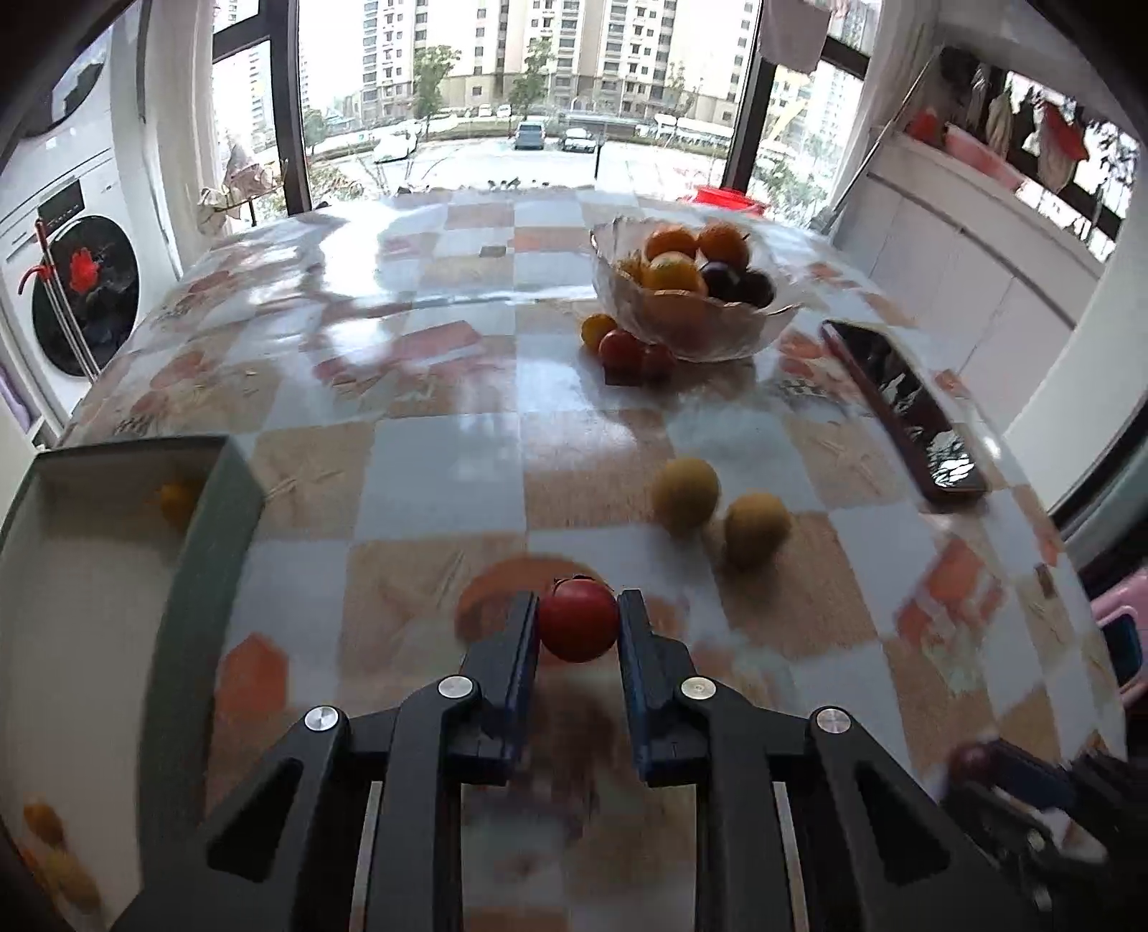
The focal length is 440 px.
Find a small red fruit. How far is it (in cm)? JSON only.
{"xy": [580, 622], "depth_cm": 10.5}
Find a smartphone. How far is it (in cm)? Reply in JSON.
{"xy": [938, 457], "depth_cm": 19.7}
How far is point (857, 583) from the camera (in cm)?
15.3
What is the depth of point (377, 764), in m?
0.062
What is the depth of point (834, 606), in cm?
14.6
